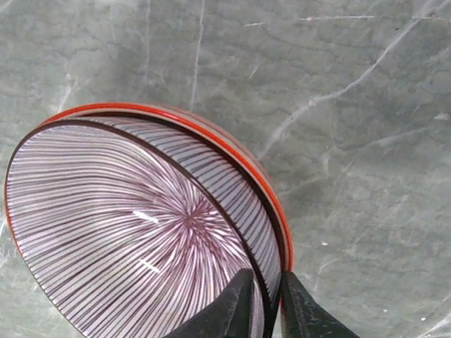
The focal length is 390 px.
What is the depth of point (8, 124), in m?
0.20
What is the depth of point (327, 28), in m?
0.16
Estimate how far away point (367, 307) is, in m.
0.23
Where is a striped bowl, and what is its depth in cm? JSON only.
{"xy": [138, 206], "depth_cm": 17.1}
